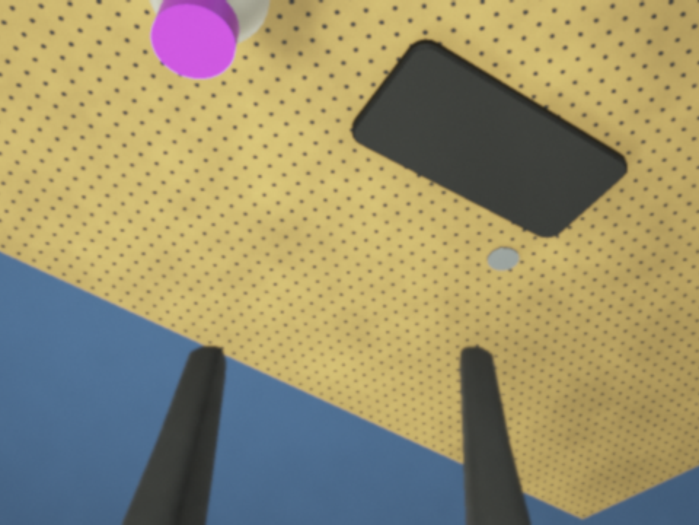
The spot at pixel (99, 321) lies at roughly 176 cm from the camera.
The coin seen at (503, 258) lies at roughly 54 cm from the camera.
The phone seen at (485, 140) lies at roughly 46 cm from the camera.
The spot at pixel (624, 129) lies at roughly 46 cm from the camera.
